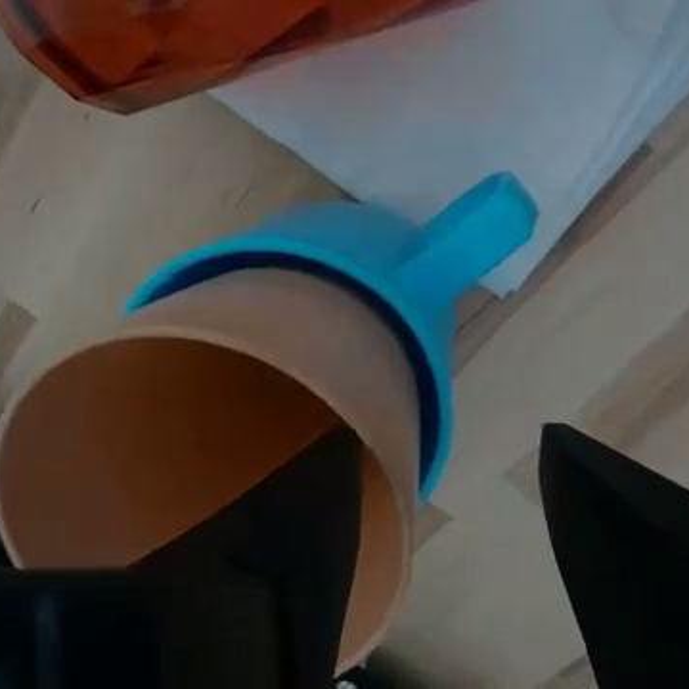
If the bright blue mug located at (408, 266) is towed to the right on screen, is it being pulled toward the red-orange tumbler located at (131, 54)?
No.
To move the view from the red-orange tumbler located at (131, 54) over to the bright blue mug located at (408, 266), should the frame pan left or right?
Right.
